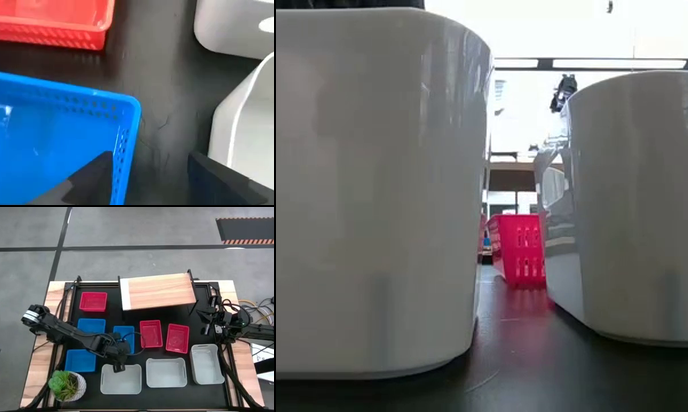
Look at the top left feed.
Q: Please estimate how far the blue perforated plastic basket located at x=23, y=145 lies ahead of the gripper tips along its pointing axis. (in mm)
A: 73 mm more.
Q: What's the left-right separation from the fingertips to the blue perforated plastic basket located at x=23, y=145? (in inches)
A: Best guess: 4.1 in to the left.
